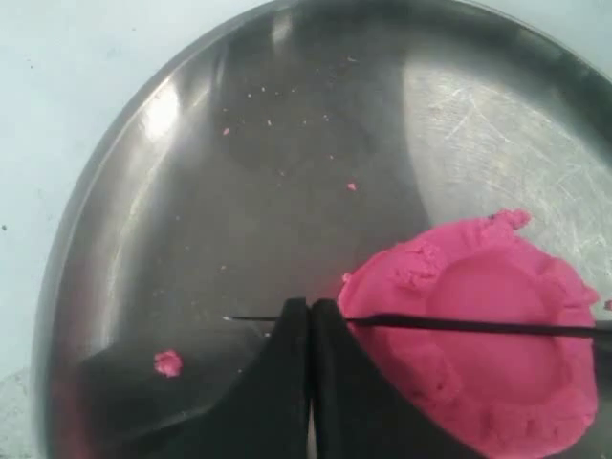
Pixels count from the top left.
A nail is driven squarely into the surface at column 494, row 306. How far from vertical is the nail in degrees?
11°
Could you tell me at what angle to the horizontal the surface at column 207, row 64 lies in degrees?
32°
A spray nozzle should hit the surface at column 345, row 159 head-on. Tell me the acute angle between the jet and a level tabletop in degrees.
89°
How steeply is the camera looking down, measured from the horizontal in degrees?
64°
